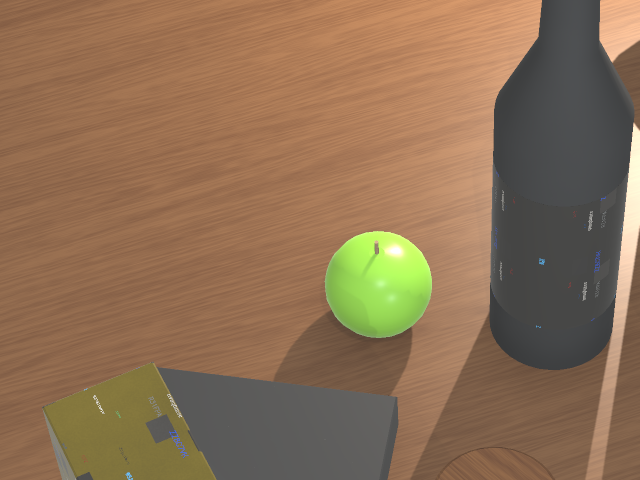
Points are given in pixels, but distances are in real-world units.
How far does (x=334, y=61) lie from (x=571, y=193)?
344mm

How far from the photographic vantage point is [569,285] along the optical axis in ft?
3.631

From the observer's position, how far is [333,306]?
1168 mm

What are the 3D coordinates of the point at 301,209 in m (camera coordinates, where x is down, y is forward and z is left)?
(-0.020, 1.263, 0.012)

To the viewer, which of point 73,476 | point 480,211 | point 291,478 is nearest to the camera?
point 73,476

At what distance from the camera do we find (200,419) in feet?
3.681

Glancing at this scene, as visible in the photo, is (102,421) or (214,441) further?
(214,441)

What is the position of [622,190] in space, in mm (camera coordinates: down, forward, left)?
(-27, 1072, -168)

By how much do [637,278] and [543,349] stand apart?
0.315 feet

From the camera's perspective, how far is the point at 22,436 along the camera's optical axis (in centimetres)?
115.7

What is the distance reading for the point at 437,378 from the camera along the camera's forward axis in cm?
116.9

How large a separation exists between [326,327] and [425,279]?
0.076 metres

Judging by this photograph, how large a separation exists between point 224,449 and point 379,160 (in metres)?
0.267

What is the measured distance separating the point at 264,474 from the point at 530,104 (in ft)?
0.854

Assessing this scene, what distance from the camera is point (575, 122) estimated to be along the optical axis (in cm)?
101.7

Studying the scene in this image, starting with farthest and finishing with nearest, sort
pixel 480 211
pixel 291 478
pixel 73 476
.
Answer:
pixel 480 211 → pixel 291 478 → pixel 73 476

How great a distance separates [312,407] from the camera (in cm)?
112.3

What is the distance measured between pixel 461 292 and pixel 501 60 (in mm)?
209

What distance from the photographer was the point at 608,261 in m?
1.108

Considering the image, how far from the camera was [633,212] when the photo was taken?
1246 mm

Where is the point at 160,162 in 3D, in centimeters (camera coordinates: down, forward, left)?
(-5.2, 129.7, 10.7)

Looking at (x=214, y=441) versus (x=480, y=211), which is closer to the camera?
(x=214, y=441)
